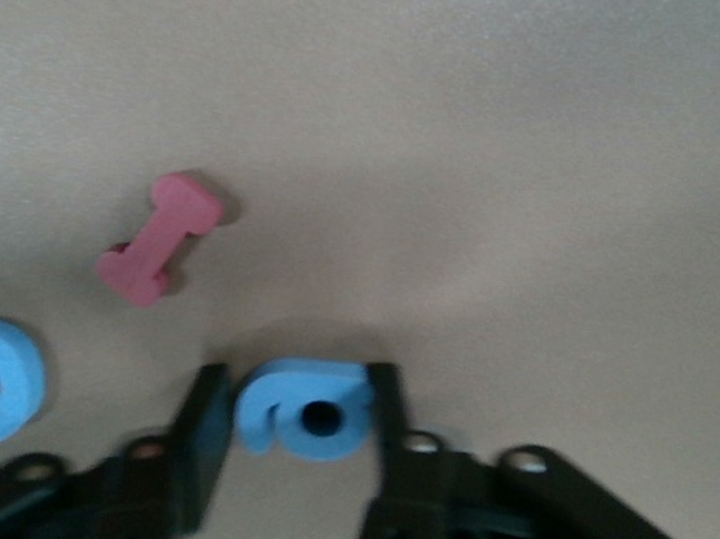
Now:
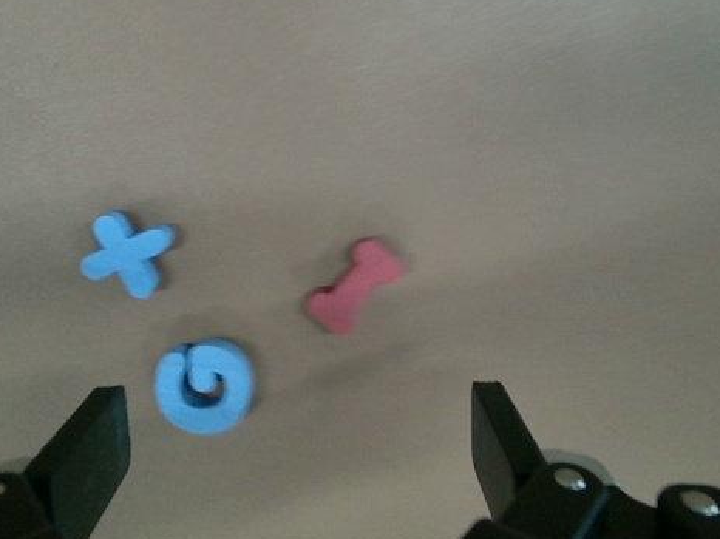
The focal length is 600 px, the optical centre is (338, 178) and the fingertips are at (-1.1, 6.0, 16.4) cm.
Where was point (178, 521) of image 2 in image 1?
out of view
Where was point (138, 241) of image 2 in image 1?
out of view
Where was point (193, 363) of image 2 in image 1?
out of view
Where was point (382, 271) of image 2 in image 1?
[191, 216]
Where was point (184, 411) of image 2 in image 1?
out of view
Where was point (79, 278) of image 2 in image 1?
out of view
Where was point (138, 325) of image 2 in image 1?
out of view
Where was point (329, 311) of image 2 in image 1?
[123, 274]
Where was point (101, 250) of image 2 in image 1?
out of view
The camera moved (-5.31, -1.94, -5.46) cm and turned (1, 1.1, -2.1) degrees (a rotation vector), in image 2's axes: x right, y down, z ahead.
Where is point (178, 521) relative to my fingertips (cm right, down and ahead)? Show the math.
Same point in image 1: out of view, so can't triangulate
Depth: about 21.5 cm
Right of the camera = (x - centre x) * depth / focal length = (178 - 338) * 21.5 / 600 = -5.7 cm
Down from the camera = (y - centre y) * depth / focal length = (521 - 178) * 21.5 / 600 = 12.3 cm
From the fingertips = (right, down, depth) - fingertips = (-5.7, 12.3, 21.5) - (-1.1, 6.0, 16.4) = (-4.6, 6.3, 5.1) cm
Is that point where the fingertips would close? no
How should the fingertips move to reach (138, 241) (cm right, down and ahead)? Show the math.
Same point in image 1: out of view, so can't triangulate
Depth: about 19.5 cm
Right of the camera = (x - centre x) * depth / focal length = (138 - 338) * 19.5 / 600 = -6.5 cm
Down from the camera = (y - centre y) * depth / focal length = (241 - 178) * 19.5 / 600 = 2.0 cm
From the fingertips = (right, down, depth) - fingertips = (-6.5, 2.0, 19.5) - (-1.1, 6.0, 16.4) = (-5.4, -4.0, 3.1) cm
Is that point where the fingertips would close? no
